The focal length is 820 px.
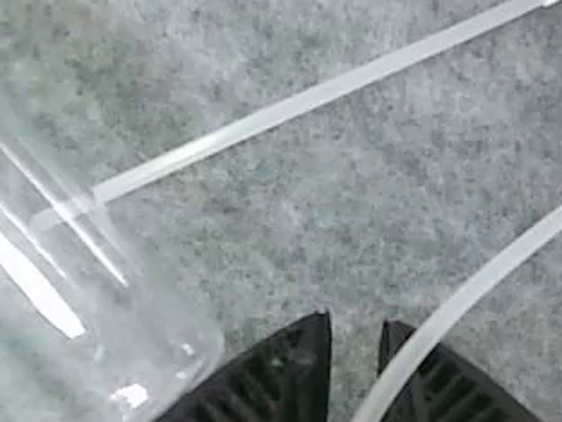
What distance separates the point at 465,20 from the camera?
0.543 ft

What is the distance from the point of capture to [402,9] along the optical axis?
6.55 inches

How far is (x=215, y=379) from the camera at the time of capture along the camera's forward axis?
118 millimetres

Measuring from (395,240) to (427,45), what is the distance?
0.040m

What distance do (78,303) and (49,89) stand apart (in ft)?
0.137

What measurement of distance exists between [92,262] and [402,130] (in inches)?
2.57

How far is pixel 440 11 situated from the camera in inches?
6.55

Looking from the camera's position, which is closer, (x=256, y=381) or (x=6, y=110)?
(x=256, y=381)

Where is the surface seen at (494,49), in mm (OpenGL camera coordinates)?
(44, 33, -165)

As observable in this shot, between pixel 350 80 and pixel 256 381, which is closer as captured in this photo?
pixel 256 381

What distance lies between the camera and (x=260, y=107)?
0.165 meters

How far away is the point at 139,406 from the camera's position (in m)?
0.158

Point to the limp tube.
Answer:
(507,258)

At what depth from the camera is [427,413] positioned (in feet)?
0.357

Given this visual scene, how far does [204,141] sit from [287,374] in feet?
0.195

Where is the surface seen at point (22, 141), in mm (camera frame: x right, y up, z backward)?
(-49, 13, -164)

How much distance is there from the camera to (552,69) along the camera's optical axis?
165 millimetres
